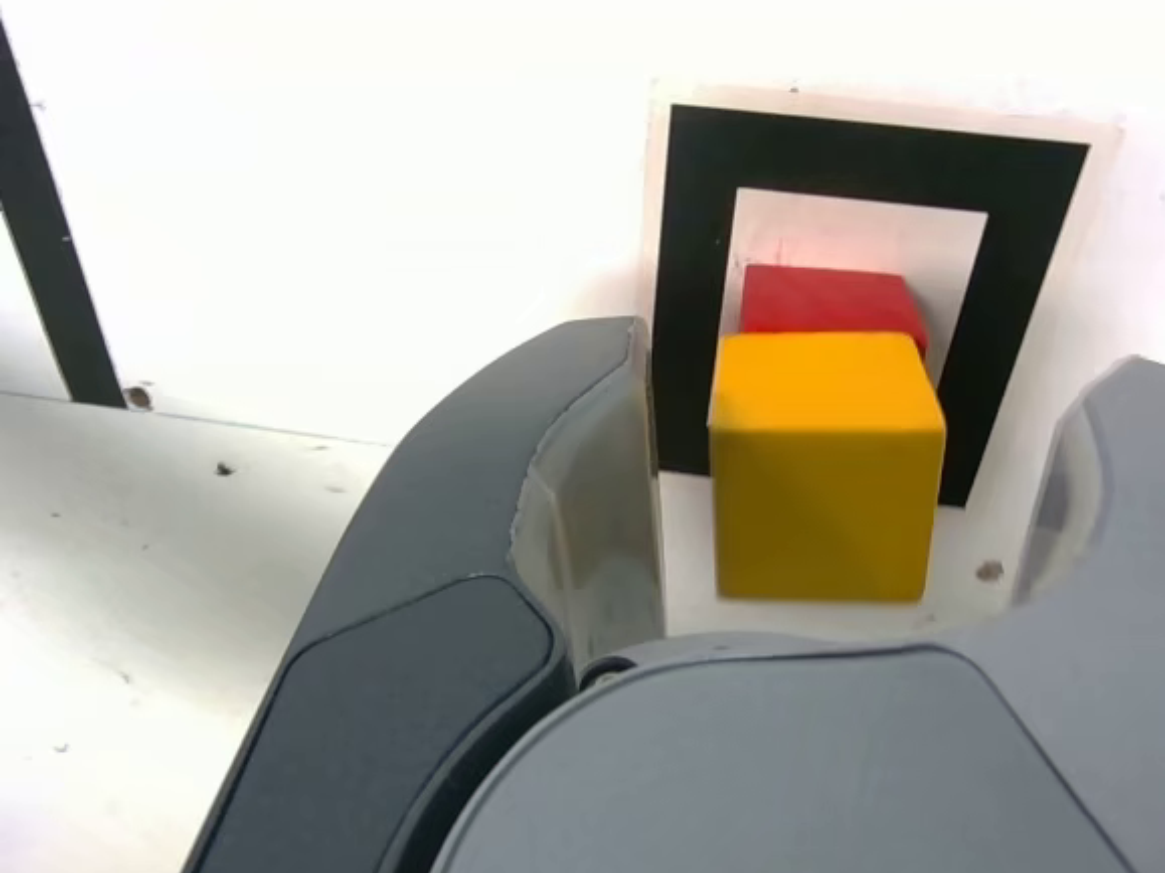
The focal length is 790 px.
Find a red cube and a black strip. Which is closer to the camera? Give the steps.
Red cube: at (785, 300), depth: about 18.7 cm
Black strip: at (29, 194), depth: about 22.1 cm
Comparison: 18.7 < 22.1
Closer to the camera: red cube
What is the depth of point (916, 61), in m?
0.176
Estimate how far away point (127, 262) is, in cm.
22.8
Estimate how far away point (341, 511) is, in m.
0.266
